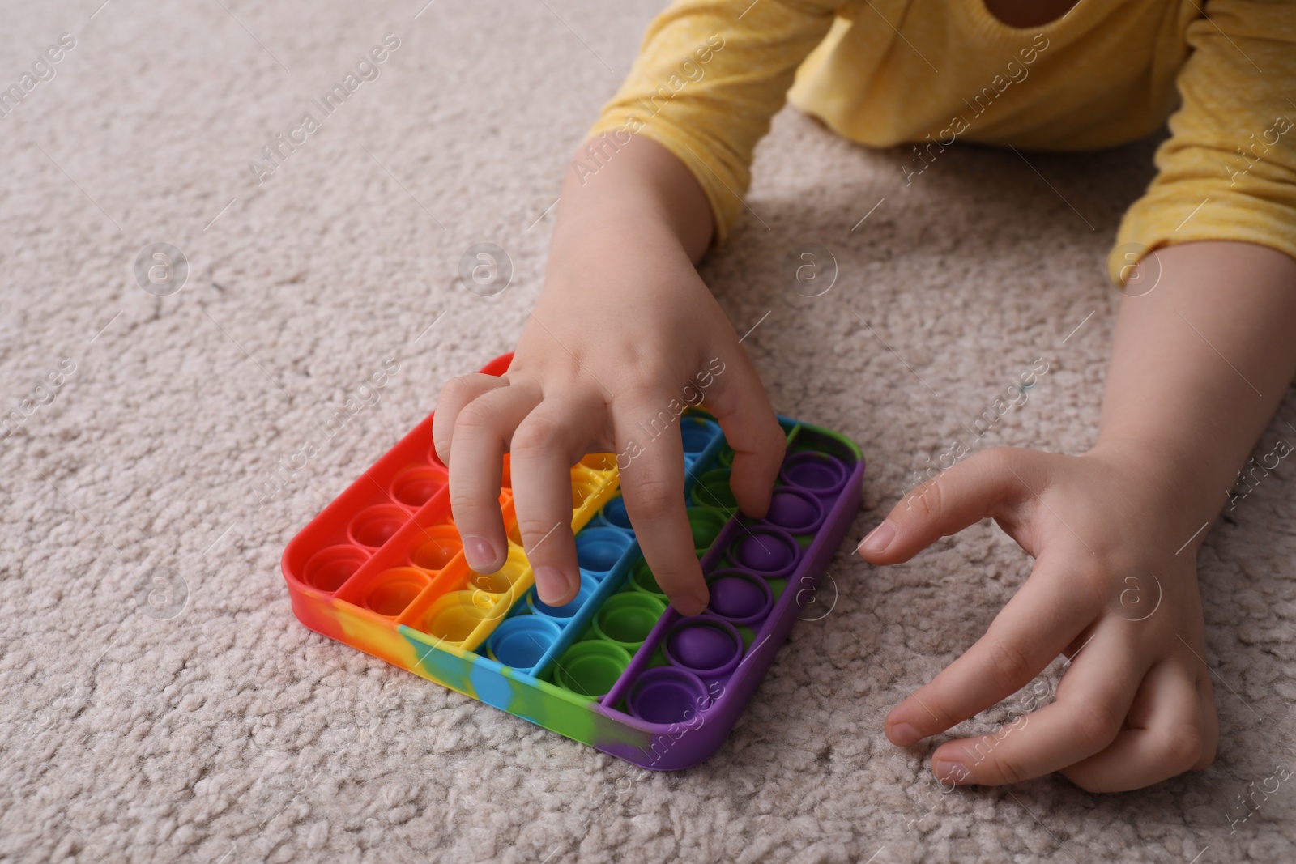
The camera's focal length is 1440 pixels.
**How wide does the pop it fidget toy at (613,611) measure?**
Approx. 135 millimetres

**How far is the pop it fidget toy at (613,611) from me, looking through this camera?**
Approx. 380 millimetres

